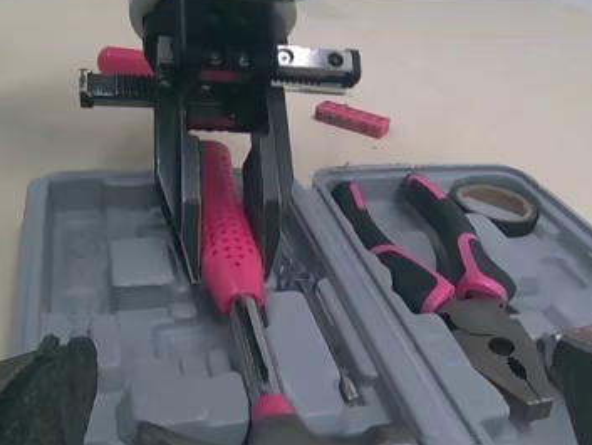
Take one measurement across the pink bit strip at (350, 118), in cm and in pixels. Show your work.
Real size ≈ 5.0 cm
Endpoints: (316, 108), (388, 130)
Size in the image = √((388 - 316)² + (130 - 108)²) = 75 px
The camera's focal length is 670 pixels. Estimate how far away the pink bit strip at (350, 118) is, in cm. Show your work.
Distance = focal length · real size / size in the image = 670 · 5.0 / 75 = 44.7 cm
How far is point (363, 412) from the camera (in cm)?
20.7
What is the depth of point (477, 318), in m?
0.245
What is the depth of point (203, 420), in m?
0.195
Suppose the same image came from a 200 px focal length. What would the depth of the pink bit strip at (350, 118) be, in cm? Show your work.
Distance = focal length · real size / size in the image = 200 · 5.0 / 75 = 13.3 cm
